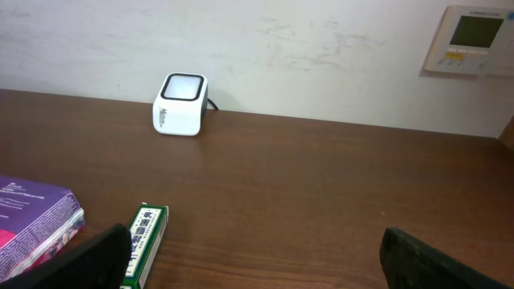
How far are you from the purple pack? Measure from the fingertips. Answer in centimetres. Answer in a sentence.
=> That's about 25.2 cm.
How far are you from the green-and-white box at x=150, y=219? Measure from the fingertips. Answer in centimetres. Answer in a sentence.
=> That's about 22.1 cm.
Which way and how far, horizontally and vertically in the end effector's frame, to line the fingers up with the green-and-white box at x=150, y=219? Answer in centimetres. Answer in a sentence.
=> Go 11.3 cm left and 11.9 cm down.
